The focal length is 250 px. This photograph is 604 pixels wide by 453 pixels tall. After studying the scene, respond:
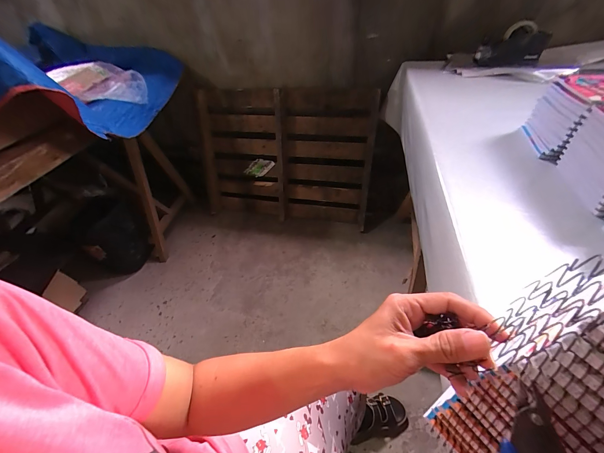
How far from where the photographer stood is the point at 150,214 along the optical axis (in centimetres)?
129.3

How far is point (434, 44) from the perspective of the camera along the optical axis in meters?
1.088

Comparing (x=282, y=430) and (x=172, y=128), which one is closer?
(x=282, y=430)

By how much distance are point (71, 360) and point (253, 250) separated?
126.8cm

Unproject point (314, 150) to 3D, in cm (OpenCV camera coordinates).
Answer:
(6.9, -41.7, 139.4)

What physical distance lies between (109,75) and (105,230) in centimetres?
75.1

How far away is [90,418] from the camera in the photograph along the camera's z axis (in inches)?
6.61

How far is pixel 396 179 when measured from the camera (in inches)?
57.05

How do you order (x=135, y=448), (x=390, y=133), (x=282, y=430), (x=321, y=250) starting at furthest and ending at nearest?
(x=321, y=250)
(x=390, y=133)
(x=282, y=430)
(x=135, y=448)

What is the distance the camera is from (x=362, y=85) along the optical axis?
1.191 meters

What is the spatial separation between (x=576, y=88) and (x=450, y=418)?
0.646 metres

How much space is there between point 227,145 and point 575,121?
4.724ft

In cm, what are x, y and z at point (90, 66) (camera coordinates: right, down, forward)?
(-82.3, -62.1, 98.8)

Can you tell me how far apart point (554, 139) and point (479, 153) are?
0.130m

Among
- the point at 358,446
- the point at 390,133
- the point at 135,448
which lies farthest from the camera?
the point at 390,133

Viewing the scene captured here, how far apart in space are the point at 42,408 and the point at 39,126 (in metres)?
0.920

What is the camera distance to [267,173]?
1.504 meters

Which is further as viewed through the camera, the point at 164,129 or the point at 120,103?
the point at 164,129

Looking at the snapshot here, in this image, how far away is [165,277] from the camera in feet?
4.457

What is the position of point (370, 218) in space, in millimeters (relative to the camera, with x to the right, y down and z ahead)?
(424, -46, 1566)

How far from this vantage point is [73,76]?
3.097ft

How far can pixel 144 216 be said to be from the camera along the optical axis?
1.291 meters

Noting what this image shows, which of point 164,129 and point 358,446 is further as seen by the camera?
point 164,129
